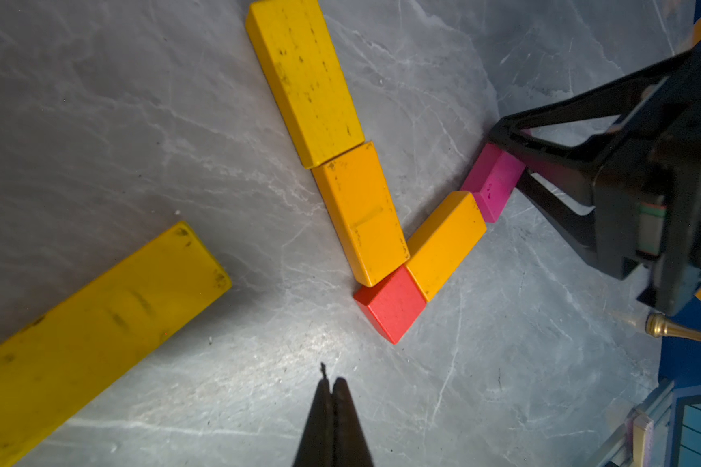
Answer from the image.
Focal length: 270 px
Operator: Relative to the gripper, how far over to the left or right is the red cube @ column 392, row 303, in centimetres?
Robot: 3.1 cm to the right.
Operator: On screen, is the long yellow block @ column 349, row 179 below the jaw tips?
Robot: No.
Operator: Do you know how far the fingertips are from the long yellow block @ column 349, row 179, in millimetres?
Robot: 82 mm.
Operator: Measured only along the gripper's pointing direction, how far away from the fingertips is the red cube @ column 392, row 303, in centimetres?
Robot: 5.3 cm.
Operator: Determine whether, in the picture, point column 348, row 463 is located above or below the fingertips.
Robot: Below.
